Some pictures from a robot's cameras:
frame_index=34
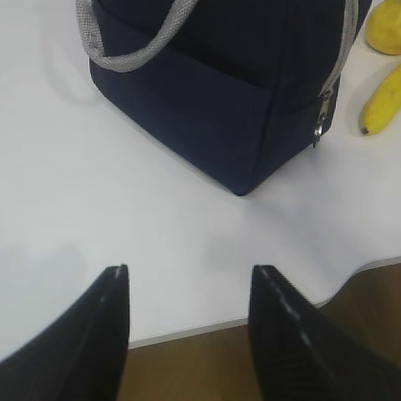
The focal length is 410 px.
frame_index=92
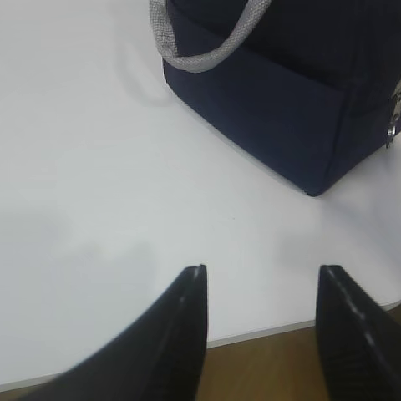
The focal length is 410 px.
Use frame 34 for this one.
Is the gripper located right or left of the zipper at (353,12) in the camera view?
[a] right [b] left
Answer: b
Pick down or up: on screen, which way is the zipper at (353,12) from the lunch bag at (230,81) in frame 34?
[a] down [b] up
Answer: b
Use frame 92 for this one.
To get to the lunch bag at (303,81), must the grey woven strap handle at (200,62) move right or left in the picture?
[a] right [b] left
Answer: a
